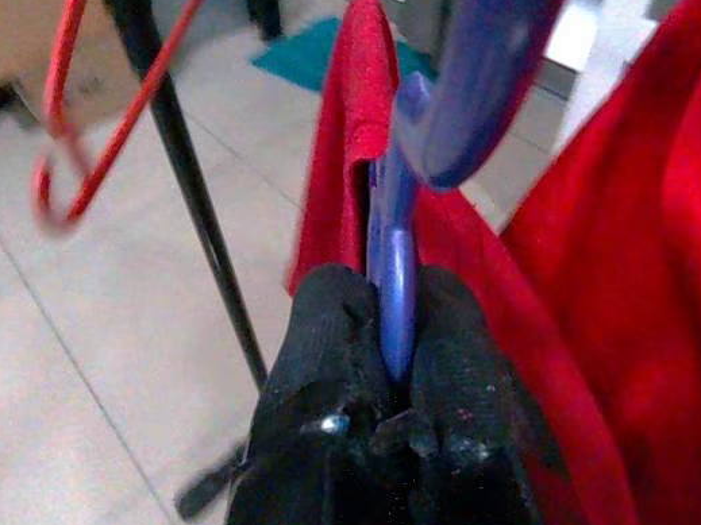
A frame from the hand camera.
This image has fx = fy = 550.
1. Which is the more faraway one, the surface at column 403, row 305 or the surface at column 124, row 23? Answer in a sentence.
Looking at the surface at column 403, row 305 and the surface at column 124, row 23, the one further back is the surface at column 124, row 23.
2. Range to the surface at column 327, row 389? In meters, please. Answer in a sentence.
The surface at column 327, row 389 has a depth from the camera of 0.06 m.
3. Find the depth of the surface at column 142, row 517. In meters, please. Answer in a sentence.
By my estimate, the surface at column 142, row 517 is 0.86 m from the camera.
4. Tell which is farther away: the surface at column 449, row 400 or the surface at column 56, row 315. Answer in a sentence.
Of the pair the surface at column 449, row 400 and the surface at column 56, row 315, the one farther out is the surface at column 56, row 315.
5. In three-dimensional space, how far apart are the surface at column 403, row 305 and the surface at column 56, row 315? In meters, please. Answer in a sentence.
The segment joining the surface at column 403, row 305 and the surface at column 56, row 315 has a length of 1.19 m.
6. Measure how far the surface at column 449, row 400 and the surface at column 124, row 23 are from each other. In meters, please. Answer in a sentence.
The vector from the surface at column 449, row 400 to the surface at column 124, row 23 has a length of 0.40 m.
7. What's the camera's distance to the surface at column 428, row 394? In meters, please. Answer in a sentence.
In this image, the depth of the surface at column 428, row 394 is roughly 0.06 m.
